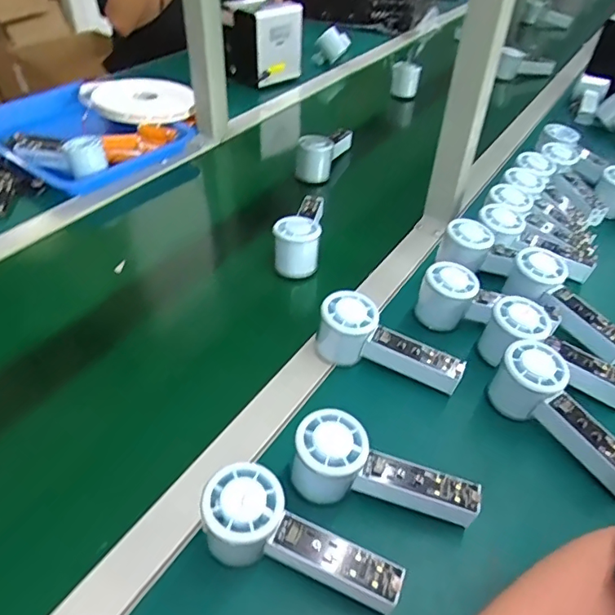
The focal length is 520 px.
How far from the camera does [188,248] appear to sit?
1.095 metres

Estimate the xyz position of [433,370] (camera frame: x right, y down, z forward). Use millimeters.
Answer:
(125, 63, 514)

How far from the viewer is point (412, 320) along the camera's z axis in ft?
2.047

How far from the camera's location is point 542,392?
467mm

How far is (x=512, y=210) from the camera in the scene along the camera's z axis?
0.690 metres

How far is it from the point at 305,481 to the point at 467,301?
0.860 ft

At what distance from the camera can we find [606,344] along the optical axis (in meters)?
0.558

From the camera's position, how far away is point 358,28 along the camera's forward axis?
1.432 meters

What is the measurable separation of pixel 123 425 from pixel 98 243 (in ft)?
1.392

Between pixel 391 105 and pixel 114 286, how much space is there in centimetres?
72.6

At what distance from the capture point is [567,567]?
0.342 meters

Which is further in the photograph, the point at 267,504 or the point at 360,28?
the point at 360,28

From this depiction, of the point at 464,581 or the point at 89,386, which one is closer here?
the point at 464,581

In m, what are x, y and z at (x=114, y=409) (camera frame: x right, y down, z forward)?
(-0.440, 0.234, 1.182)

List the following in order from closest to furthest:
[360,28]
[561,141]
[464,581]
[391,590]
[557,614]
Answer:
1. [557,614]
2. [391,590]
3. [464,581]
4. [561,141]
5. [360,28]

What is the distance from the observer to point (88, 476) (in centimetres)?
116.6

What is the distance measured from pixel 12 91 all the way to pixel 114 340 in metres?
1.811

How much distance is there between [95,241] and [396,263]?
2.136 ft

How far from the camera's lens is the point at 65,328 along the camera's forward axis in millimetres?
1117

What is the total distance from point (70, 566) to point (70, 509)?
117mm

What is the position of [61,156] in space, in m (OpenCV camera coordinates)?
(-0.372, -0.229, 0.783)

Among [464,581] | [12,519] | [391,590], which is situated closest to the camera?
[391,590]

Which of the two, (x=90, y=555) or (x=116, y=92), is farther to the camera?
(x=90, y=555)
